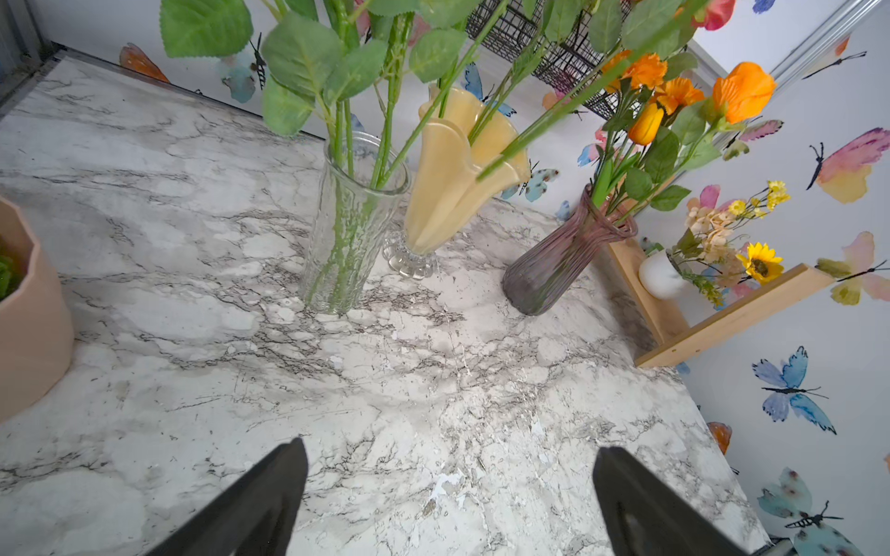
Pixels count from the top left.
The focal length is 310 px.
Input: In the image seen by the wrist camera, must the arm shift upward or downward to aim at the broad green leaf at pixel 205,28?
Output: Up.
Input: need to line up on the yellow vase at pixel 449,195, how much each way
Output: Right by 0.1 cm and up by 1.1 cm.
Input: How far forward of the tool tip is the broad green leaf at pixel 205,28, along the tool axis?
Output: 14.7 cm.
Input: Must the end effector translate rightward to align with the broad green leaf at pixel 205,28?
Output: Nope.
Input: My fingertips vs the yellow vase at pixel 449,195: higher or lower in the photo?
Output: Lower.
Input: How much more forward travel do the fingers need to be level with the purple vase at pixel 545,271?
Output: 37.8 cm.
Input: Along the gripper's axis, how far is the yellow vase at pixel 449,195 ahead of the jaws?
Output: 29.5 cm.
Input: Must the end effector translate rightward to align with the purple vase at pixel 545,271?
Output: Yep.
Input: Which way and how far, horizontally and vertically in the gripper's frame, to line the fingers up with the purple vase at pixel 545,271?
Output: Right by 15.0 cm and down by 11.5 cm.
